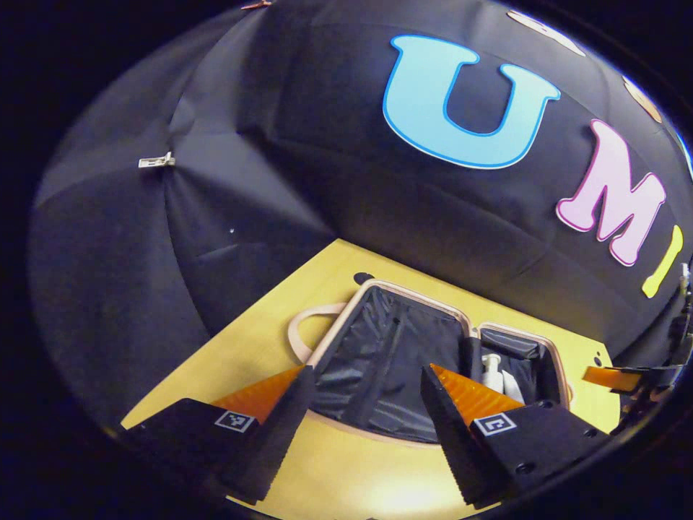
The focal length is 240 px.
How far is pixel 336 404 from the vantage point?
243mm

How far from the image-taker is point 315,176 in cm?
52.9

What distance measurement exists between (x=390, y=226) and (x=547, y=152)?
16.23 inches

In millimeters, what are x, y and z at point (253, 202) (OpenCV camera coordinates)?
(-254, -174, 583)

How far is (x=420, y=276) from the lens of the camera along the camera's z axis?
0.629 m

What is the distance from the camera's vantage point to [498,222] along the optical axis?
406mm

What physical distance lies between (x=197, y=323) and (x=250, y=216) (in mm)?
379

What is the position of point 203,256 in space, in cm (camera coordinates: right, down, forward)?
(-40.7, -1.3, 57.6)

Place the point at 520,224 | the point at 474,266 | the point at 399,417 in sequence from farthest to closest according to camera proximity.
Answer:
the point at 474,266, the point at 520,224, the point at 399,417

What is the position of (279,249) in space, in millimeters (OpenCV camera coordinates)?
(-204, -36, 692)

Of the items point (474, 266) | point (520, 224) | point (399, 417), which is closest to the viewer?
point (399, 417)

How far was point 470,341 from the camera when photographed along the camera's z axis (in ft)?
1.152

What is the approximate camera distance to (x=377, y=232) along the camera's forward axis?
0.591 m

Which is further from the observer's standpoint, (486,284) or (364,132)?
(486,284)

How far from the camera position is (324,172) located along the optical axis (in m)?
0.511

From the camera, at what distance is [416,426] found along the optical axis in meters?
0.223

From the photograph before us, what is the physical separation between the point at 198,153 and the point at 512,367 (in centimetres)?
92.5

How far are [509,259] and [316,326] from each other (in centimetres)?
45.7

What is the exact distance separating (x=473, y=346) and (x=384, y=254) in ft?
1.268

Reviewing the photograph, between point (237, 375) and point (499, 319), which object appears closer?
point (237, 375)

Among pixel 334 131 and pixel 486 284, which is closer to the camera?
pixel 334 131

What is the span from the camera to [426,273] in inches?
24.70

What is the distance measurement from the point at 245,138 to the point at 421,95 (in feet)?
1.410
